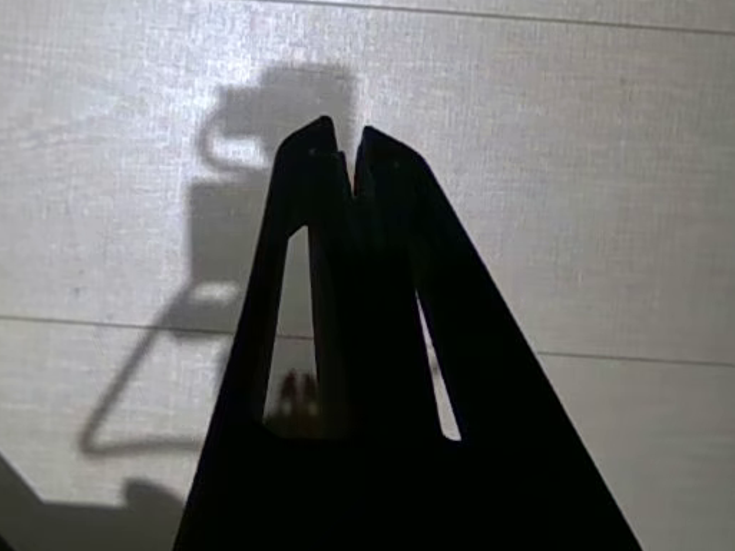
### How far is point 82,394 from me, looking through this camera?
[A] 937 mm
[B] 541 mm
B

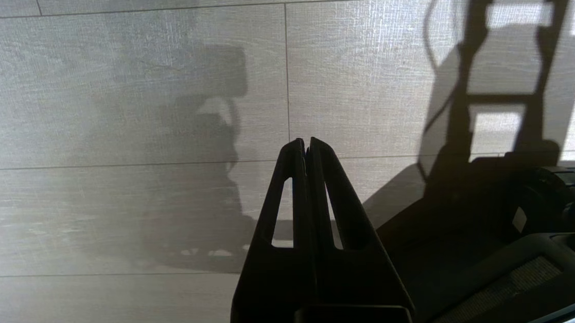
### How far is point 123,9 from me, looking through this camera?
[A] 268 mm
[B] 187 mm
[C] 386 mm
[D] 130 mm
C

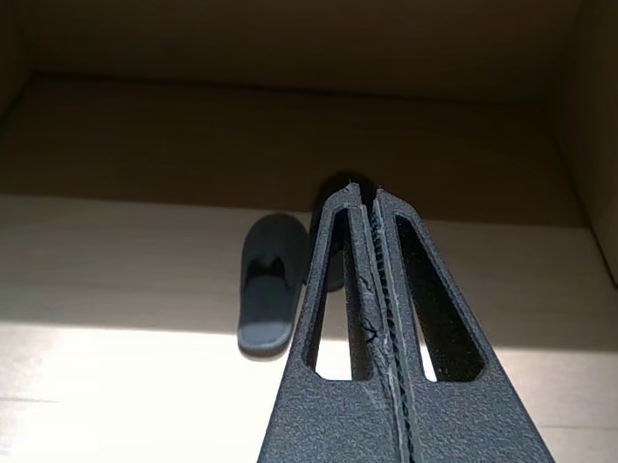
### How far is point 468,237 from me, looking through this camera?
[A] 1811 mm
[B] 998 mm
B

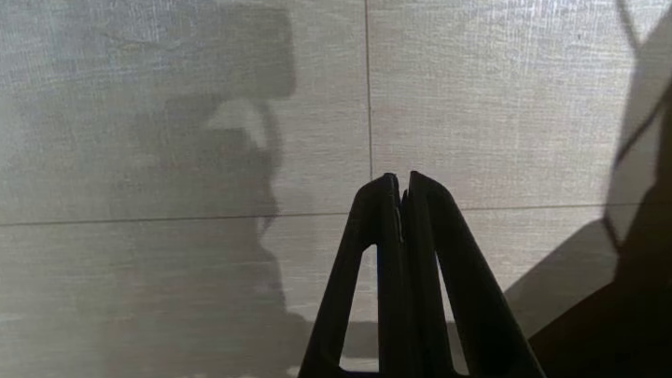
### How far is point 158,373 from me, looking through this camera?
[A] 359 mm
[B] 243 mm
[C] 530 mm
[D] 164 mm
C

